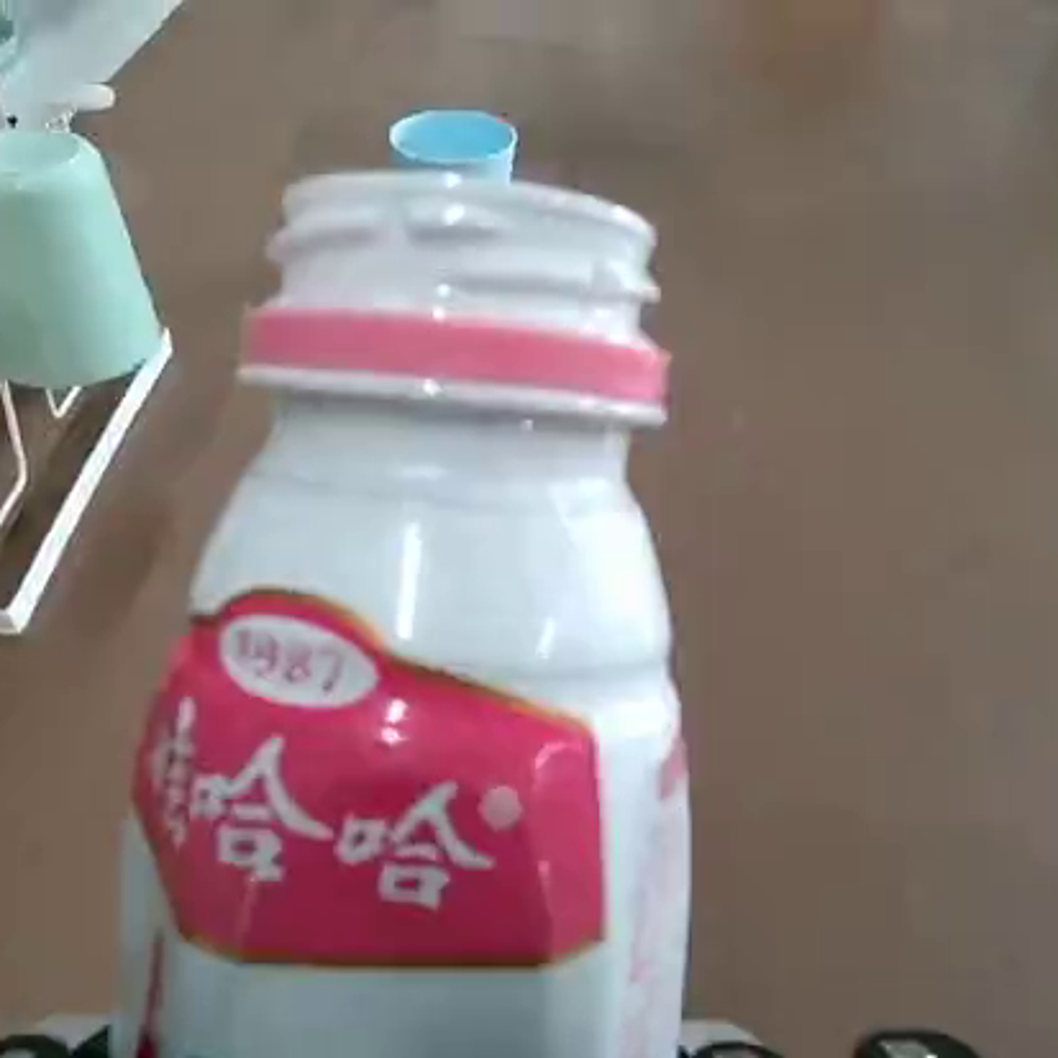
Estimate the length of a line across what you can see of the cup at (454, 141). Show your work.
Physical size ≈ 7.6 cm
Edges: (389, 134), (517, 148)
Size in the image = √((517 - 389)² + (148 - 134)²) = 129 px
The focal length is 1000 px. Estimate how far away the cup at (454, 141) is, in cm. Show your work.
Depth = focal length × physical size / size in the image = 1000 × 7.6 / 129 = 58.9 cm
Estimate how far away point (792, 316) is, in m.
0.61
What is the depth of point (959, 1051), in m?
0.10
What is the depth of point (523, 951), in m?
0.08
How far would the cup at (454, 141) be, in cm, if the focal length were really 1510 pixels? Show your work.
Depth = focal length × physical size / size in the image = 1510 × 7.6 / 129 = 89.0 cm
